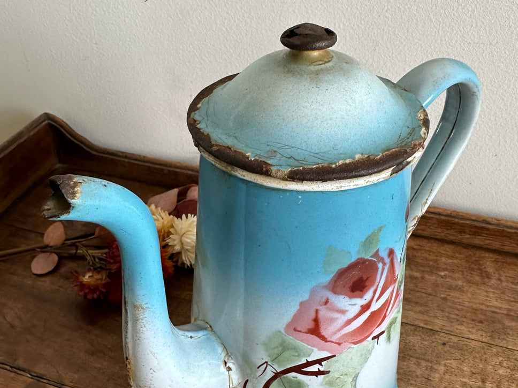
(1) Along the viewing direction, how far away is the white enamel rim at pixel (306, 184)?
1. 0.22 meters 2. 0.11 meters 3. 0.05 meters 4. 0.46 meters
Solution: 4
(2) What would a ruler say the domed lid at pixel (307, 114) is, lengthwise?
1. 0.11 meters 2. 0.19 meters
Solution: 1
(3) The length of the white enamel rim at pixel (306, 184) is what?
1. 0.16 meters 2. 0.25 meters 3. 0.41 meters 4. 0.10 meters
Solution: 4
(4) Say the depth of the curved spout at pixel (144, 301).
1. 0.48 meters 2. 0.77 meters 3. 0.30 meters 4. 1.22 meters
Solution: 1
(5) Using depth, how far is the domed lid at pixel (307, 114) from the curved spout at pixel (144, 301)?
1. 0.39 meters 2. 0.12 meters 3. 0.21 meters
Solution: 2
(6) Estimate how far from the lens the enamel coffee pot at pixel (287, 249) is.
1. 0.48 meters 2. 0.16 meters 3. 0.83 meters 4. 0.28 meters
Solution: 1
